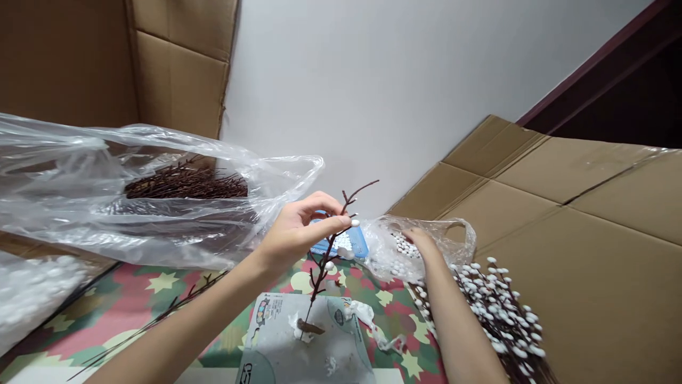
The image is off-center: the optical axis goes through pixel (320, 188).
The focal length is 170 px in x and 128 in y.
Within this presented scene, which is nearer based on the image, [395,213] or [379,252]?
[379,252]

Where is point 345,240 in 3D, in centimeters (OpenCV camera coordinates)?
(7.9, 22.3, 53.3)

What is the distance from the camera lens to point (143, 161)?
0.356m

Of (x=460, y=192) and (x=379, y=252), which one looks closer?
(x=379, y=252)

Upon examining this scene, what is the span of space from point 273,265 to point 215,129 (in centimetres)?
44.8

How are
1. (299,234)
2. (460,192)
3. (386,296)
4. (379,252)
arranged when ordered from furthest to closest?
(460,192)
(379,252)
(386,296)
(299,234)

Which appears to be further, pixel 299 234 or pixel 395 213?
pixel 395 213

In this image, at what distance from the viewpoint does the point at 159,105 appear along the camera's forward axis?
0.369 metres

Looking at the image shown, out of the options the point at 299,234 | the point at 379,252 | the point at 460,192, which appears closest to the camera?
the point at 299,234

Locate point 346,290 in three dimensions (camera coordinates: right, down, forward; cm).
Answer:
(6.0, 31.5, 38.5)

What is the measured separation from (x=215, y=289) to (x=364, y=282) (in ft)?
1.297

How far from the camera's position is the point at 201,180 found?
0.454m

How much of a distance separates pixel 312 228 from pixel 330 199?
5.3cm

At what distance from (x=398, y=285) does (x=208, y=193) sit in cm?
58.2

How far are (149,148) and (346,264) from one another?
2.035 ft

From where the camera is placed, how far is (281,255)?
0.463 ft

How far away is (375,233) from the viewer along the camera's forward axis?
54.3 cm

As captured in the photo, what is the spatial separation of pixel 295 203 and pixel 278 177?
0.873ft

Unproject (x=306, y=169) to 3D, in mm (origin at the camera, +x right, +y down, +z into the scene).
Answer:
(-37, -66, 428)

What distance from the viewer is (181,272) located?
31.7cm

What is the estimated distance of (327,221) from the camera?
0.472 feet

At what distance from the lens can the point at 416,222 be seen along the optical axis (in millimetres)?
586

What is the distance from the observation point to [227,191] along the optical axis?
1.354 feet
